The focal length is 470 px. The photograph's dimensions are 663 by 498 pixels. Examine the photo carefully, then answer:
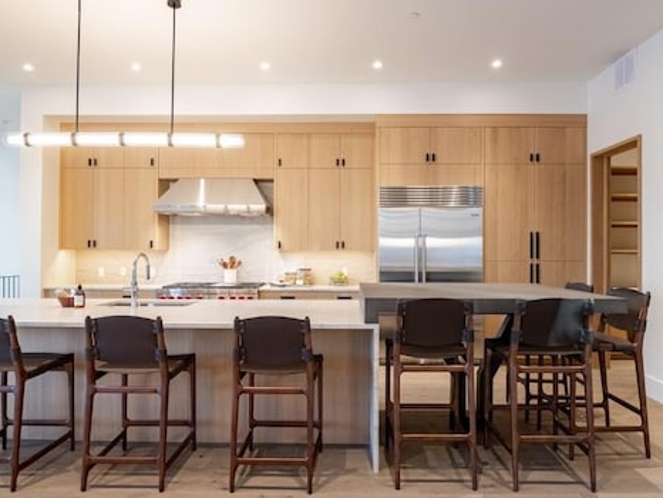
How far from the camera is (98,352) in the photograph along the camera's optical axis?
101 inches

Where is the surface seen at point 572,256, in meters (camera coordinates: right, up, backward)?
(2.70, -0.09, -5.18)

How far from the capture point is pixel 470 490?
250 centimetres

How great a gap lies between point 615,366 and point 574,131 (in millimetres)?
2646

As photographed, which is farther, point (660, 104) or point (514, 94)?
point (514, 94)

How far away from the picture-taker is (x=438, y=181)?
5270mm

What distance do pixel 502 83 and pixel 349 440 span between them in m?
4.15

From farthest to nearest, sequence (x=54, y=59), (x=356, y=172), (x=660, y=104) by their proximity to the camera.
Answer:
(x=356, y=172) > (x=54, y=59) > (x=660, y=104)

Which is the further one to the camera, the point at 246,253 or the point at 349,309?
the point at 246,253

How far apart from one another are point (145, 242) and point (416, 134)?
11.2 ft

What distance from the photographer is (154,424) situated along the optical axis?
2.81 m

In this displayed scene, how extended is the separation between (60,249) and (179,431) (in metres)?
3.62

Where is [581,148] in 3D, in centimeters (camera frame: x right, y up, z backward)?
(280, 112, -518)

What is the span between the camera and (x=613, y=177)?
5809mm

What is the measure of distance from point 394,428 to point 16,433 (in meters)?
2.00

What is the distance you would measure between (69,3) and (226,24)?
114cm

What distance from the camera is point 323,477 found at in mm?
2650

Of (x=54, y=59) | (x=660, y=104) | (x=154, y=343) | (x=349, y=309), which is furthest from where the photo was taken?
(x=54, y=59)

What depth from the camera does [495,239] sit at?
206 inches

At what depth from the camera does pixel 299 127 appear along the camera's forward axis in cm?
563

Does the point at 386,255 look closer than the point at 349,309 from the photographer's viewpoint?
No

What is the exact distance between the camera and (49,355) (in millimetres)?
2851

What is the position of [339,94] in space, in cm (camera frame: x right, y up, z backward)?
(10, 172, -528)
